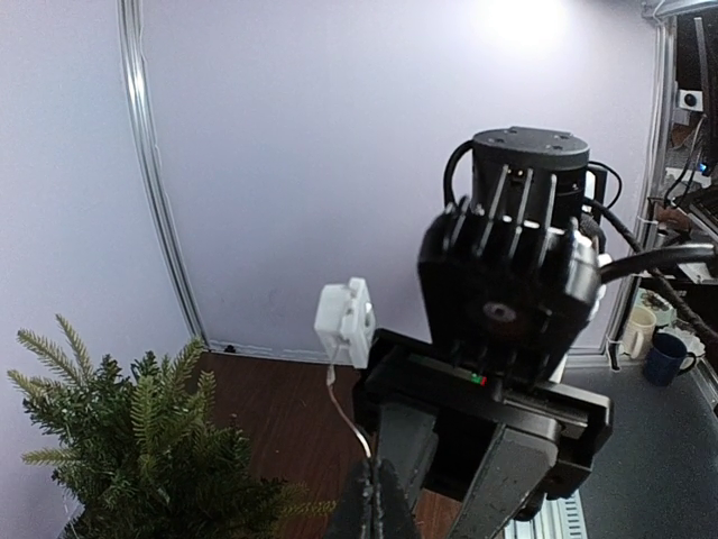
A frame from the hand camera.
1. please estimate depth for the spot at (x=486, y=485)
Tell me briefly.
It's 9.9 cm away.
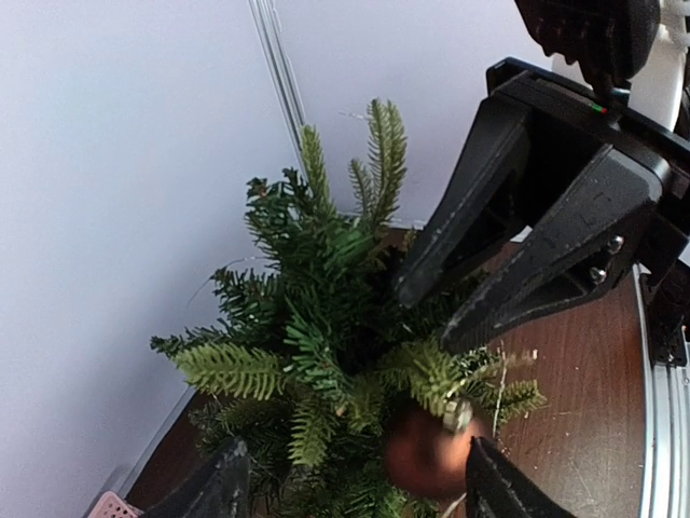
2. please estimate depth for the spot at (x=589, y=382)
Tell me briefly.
It's 43.5 cm away.
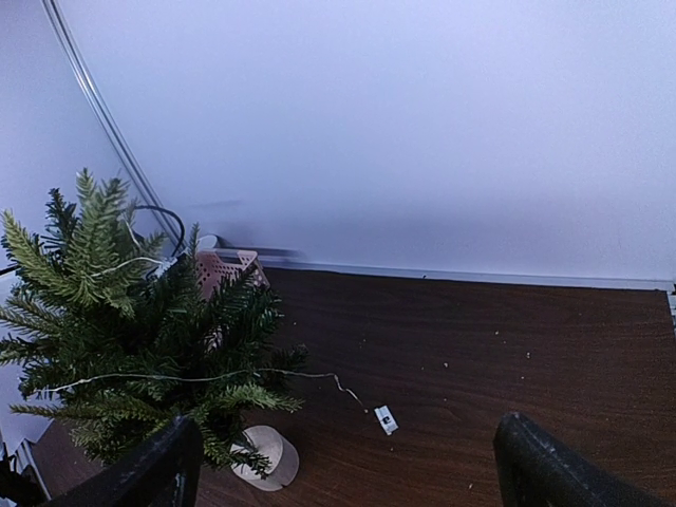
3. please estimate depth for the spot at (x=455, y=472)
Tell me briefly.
It's 33.3 cm away.
